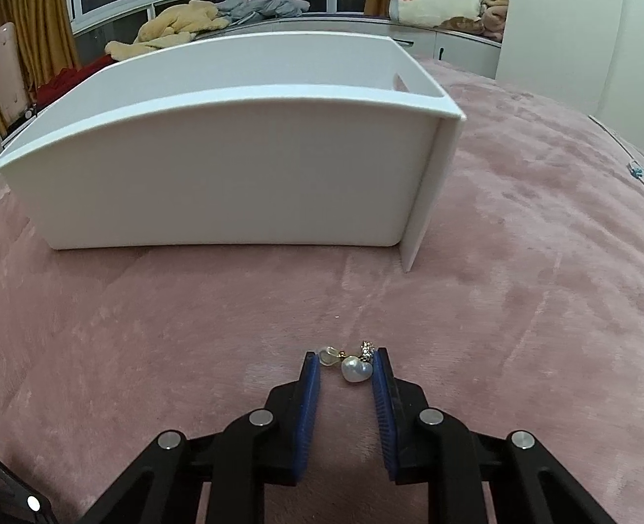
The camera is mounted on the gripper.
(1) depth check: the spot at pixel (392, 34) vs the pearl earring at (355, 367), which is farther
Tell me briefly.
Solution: Looks like the spot at pixel (392, 34).
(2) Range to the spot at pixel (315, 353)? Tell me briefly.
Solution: Around 4.9 inches.
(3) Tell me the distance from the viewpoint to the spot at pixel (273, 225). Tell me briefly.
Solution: About 6.5 inches.
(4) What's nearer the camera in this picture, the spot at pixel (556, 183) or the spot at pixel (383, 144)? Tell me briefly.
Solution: That would be the spot at pixel (383, 144).
